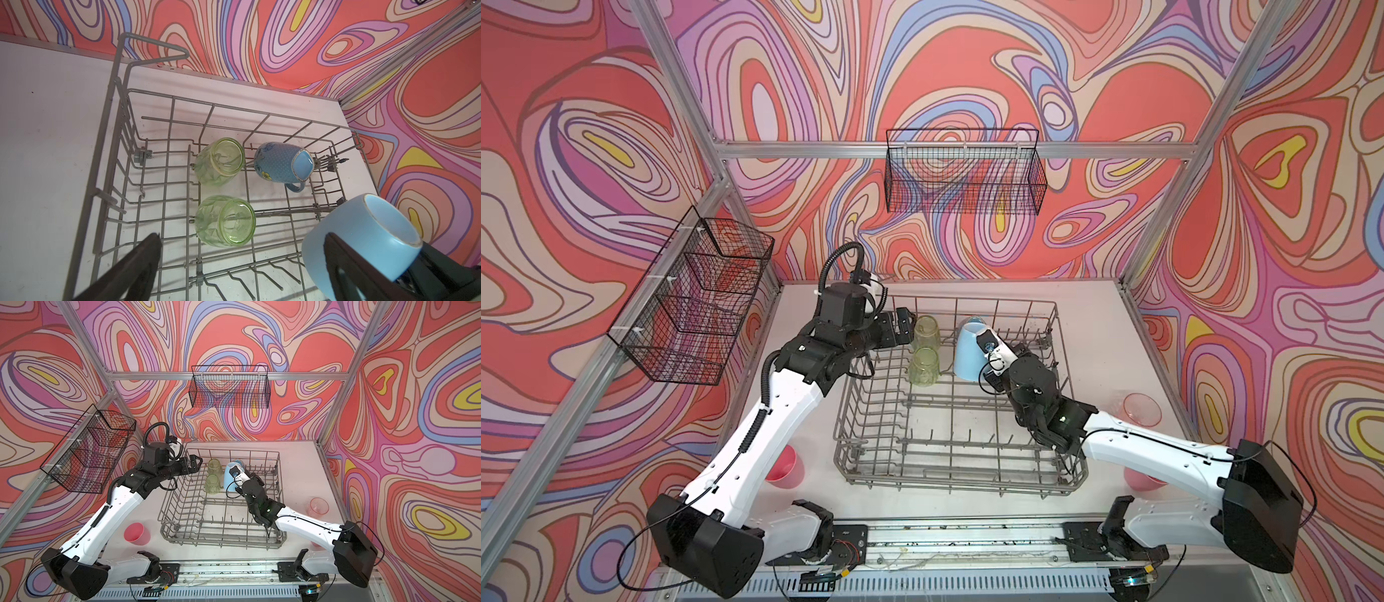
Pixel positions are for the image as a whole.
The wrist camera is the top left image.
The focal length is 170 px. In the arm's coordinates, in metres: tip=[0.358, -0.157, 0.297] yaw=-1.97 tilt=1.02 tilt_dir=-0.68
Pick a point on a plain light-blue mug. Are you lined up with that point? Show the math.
Plain light-blue mug: at (361, 242)
Going straight down, the gripper lands at: (179, 244)
Error right in the image ≈ 0.139 m
Error up in the image ≈ 0.001 m
Image right, in the arm's axes = (cos(yaw), sin(yaw)) = (cos(-1.97), sin(-1.97)) = (-0.389, -0.921)
Image up, in the arm's axes = (-sin(yaw), cos(yaw)) = (0.921, -0.389)
Move = error right × image right + error up × image up = 0.139 × (-0.389, -0.921) + 0.001 × (0.921, -0.389) = (-0.053, -0.128) m
New position = tip + move = (0.358, -0.157) + (-0.053, -0.128) = (0.305, -0.285) m
Distance to move = √((-0.053)² + (-0.128)²) = 0.139 m
Lined up (within 0.02 m)? 0.139 ≥ 0.02, so no
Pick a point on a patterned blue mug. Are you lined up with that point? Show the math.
Patterned blue mug: at (282, 162)
Going straight down, the gripper lands at: (179, 244)
Error right in the image ≈ 0.138 m
Error up in the image ≈ 0.120 m
Image right, in the arm's axes = (cos(yaw), sin(yaw)) = (cos(-1.97), sin(-1.97)) = (-0.389, -0.921)
Image up, in the arm's axes = (-sin(yaw), cos(yaw)) = (0.921, -0.389)
Move = error right × image right + error up × image up = 0.138 × (-0.389, -0.921) + 0.120 × (0.921, -0.389) = (0.057, -0.174) m
New position = tip + move = (0.358, -0.157) + (0.057, -0.174) = (0.415, -0.331) m
Distance to move = √(0.057² + (-0.174)²) = 0.183 m
Lined up (within 0.02 m)? 0.183 ≥ 0.02, so no
